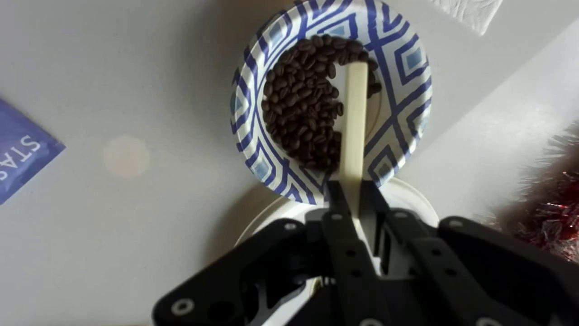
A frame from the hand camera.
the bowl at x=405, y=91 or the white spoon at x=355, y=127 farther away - the bowl
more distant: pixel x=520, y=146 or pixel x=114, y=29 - pixel x=520, y=146
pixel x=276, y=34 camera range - 20.6 centimeters
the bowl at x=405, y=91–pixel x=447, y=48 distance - 6.5 centimeters
